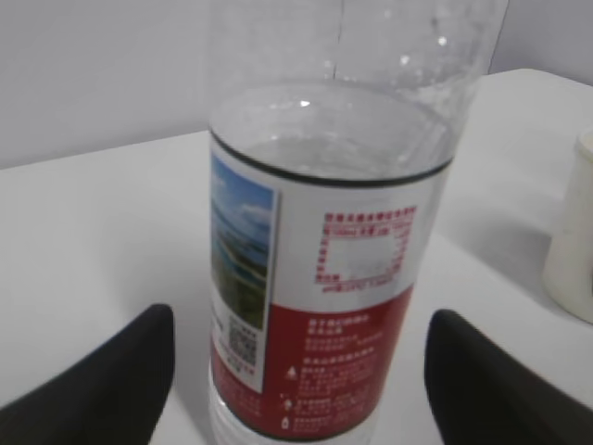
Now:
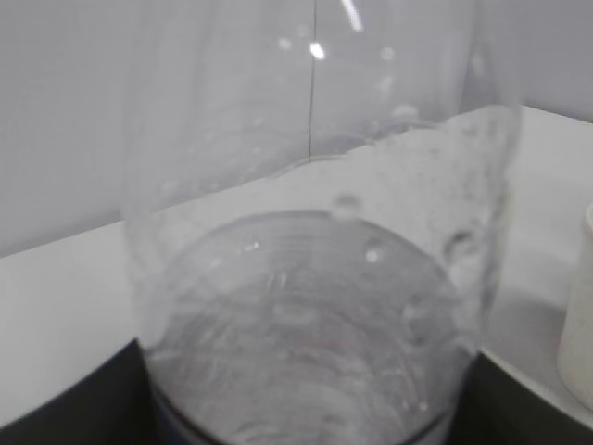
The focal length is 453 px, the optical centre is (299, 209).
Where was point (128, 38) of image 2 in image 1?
out of view
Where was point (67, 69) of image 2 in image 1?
out of view
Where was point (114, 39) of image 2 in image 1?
out of view
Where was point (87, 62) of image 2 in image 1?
out of view
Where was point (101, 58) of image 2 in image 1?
out of view
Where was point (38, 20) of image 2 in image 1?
out of view
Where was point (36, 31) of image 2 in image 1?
out of view
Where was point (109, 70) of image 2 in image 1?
out of view
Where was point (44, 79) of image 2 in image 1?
out of view
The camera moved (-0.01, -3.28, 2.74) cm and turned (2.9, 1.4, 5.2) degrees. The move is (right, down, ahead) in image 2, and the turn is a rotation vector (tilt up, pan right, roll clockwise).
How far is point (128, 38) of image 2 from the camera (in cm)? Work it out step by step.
Match in image 1: out of view, so can't triangulate
Depth ≈ 29.4 cm
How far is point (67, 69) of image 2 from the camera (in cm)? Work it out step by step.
Match in image 1: out of view, so can't triangulate
Depth ≈ 27.6 cm
